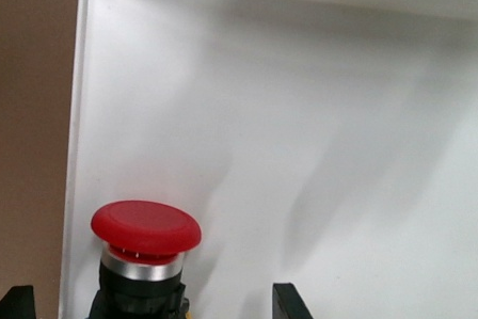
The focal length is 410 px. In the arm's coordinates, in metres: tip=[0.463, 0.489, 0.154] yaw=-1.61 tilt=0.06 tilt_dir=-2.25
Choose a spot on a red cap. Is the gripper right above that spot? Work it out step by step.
Red cap: at (153, 228)
Going straight down, the gripper lands at: (153, 292)
Gap right in the picture ≈ 0.001 m
Gap up in the picture ≈ 0.034 m
Picture right, in the arm's axes = (cos(yaw), sin(yaw)) = (cos(-1.61), sin(-1.61)) = (-0.039, -0.999)
Picture up, in the arm's axes = (-sin(yaw), cos(yaw)) = (0.999, -0.039)
Move = gap right * picture right + gap up * picture up = 0.001 * (-0.039, -0.999) + 0.034 * (0.999, -0.039) = (0.034, -0.002) m
Target = tip + move = (0.463, 0.489) + (0.034, -0.002) = (0.497, 0.487) m
Distance to move = sqrt(0.034^2 + (-0.002)^2) = 0.034 m
Lined up (within 0.02 m)? 0.034 >= 0.02, so no
